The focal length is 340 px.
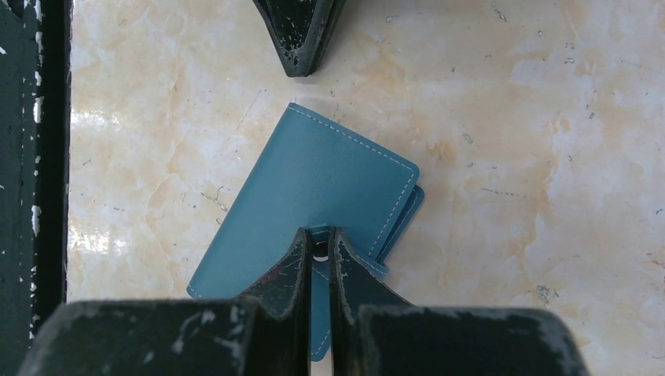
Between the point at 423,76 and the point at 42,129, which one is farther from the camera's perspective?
the point at 42,129

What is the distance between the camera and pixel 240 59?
0.587 ft

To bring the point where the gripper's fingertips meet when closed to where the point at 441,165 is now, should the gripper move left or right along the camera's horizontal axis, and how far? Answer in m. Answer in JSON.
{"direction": "right", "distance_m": 0.058}

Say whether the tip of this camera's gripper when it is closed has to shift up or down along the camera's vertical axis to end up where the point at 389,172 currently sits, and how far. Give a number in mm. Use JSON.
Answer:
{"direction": "up", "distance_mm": 28}

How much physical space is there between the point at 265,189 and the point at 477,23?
5.12 inches

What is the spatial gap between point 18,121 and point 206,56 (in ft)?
0.39

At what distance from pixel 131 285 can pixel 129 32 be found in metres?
0.14

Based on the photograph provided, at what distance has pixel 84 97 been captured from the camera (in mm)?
191

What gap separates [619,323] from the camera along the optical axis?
0.542 ft

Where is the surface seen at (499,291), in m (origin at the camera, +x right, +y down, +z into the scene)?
(0.085, 0.051, 0.171)

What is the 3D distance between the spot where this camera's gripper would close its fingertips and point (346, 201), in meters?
0.02

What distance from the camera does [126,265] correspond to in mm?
194

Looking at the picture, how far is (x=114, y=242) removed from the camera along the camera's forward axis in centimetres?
19.4

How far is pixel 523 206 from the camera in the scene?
0.17 metres

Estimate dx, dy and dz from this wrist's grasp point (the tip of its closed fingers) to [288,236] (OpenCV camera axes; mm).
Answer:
(-16, 0, 5)

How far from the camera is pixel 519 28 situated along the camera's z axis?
16.2 cm

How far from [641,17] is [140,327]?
224 mm

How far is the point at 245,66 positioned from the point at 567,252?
0.19 metres

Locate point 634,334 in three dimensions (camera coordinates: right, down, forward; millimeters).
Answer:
(148, 71, 165)

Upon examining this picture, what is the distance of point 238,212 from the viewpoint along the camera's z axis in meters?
0.16

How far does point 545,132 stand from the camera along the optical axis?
0.16m

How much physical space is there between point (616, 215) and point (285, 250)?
16.0 centimetres

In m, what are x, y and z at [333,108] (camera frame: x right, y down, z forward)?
(0.000, -0.042, 0.175)

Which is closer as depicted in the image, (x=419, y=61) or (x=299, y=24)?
(x=299, y=24)

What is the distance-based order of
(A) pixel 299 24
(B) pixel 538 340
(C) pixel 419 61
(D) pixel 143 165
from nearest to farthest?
(B) pixel 538 340, (A) pixel 299 24, (C) pixel 419 61, (D) pixel 143 165

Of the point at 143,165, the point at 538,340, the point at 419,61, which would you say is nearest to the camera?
the point at 538,340

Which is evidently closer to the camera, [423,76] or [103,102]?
[423,76]
